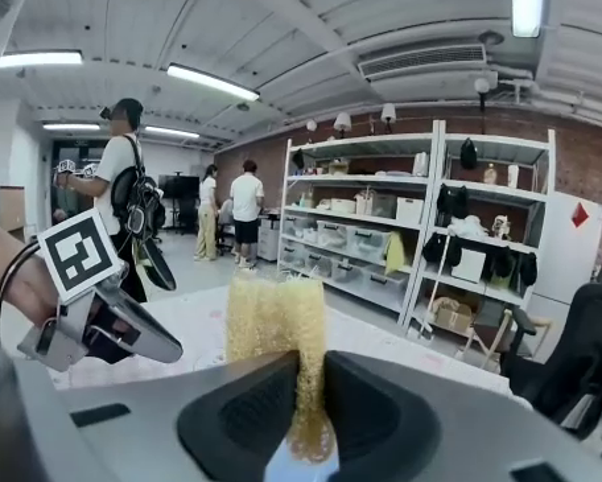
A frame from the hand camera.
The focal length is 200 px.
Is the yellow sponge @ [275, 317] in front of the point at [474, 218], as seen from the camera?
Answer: Yes.
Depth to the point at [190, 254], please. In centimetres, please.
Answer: About 343.5cm.
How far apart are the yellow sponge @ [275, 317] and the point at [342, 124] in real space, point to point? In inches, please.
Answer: About 99.7in.
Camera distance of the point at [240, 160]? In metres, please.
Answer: About 4.920m.
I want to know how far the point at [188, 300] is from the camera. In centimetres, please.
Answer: About 48.1cm.
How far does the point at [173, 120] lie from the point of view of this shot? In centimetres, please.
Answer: About 390.1cm.
